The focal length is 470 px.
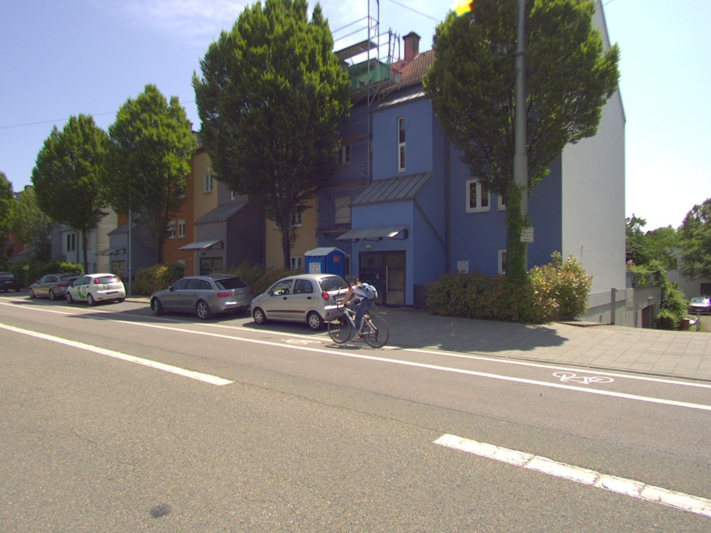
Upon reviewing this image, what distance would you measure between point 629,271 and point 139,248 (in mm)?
31124

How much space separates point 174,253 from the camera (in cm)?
3178

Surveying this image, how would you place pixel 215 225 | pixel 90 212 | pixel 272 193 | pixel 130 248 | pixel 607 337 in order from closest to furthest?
1. pixel 607 337
2. pixel 272 193
3. pixel 215 225
4. pixel 130 248
5. pixel 90 212

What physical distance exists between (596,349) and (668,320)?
97.5 ft

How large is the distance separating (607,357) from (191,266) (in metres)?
26.4

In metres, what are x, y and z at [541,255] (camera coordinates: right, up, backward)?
(6.47, 0.37, -16.90)

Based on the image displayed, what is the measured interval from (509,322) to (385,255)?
567 cm

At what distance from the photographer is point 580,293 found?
15.3 metres

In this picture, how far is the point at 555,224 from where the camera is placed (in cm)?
1663

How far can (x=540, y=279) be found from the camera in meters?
13.6

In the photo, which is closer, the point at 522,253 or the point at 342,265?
the point at 522,253

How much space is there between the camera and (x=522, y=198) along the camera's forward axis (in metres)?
13.7

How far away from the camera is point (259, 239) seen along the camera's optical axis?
84.6ft

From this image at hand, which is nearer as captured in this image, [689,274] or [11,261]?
[11,261]

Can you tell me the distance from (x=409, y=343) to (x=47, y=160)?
3210 cm

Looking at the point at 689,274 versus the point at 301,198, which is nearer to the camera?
the point at 301,198

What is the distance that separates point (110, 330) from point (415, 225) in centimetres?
1060

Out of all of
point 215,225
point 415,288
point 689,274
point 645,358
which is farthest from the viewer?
point 689,274

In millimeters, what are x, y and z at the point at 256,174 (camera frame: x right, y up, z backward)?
(-4044, 3633, -18749)

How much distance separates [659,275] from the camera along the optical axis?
34.4 metres

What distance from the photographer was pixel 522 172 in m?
13.6

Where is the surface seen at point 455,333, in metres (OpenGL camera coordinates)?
(2.51, -1.65, -12.05)

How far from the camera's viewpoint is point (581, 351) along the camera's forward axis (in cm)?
972
